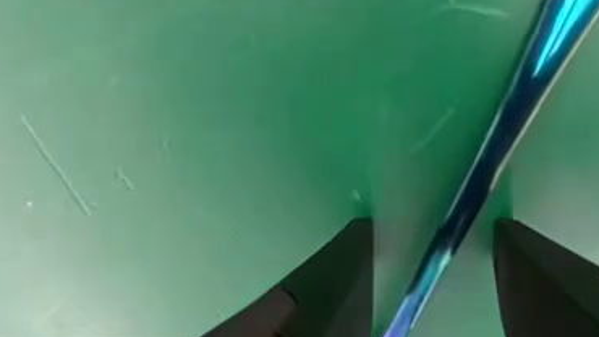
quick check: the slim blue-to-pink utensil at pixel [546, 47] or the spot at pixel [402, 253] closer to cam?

slim blue-to-pink utensil at pixel [546, 47]

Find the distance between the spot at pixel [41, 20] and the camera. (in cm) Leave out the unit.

9

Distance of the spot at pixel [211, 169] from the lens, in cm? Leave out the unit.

10

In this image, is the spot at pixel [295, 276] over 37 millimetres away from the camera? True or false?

true

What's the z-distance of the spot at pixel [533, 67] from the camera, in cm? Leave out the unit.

9

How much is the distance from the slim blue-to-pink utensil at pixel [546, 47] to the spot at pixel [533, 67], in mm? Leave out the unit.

4

